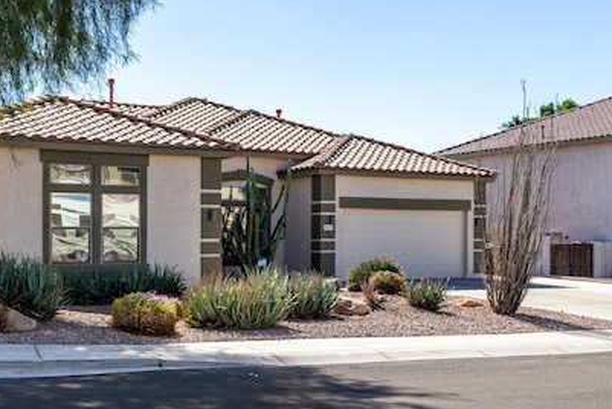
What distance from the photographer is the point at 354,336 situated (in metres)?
15.0

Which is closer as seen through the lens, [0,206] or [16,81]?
[16,81]

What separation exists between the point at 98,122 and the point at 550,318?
36.8 feet

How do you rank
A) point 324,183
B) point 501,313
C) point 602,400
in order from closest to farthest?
point 602,400 → point 501,313 → point 324,183

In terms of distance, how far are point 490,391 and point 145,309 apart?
19.9 ft

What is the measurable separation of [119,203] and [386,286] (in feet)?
20.8

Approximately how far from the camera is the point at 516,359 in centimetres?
1350

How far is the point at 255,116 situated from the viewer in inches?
1196

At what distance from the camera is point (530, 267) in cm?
1815

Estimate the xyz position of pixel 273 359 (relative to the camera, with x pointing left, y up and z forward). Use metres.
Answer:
(0.46, -2.22, 12.58)

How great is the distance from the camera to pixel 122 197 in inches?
791

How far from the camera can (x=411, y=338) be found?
1518 centimetres

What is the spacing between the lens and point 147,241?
2019 cm

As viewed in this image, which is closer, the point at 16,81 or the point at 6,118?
the point at 16,81

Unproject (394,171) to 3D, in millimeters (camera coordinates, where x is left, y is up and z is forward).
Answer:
(-2678, 988, 26703)

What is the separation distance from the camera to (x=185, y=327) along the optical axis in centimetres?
1524

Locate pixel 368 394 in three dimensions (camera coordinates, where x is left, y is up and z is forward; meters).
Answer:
(-0.71, -2.17, 10.00)

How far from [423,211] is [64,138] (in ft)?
40.8

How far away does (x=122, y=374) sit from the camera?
11132 mm

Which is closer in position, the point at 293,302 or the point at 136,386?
the point at 136,386

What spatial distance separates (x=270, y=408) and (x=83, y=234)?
459 inches

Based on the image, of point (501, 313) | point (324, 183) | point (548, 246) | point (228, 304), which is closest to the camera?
point (228, 304)

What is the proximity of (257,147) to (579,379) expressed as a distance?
645 inches
